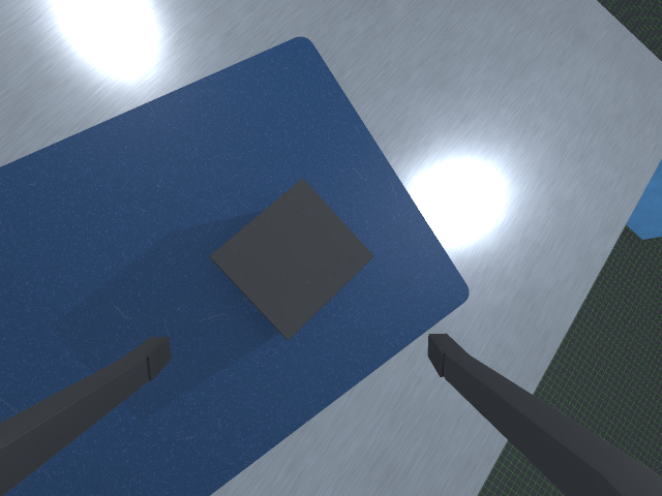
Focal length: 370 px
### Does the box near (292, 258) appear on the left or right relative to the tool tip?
left

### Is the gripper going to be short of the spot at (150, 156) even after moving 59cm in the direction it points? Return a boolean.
false

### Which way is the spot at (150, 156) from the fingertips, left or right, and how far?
left: 19cm

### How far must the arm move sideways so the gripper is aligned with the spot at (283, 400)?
left: 4cm

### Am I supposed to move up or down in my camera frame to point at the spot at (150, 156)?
up

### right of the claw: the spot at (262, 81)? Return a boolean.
false

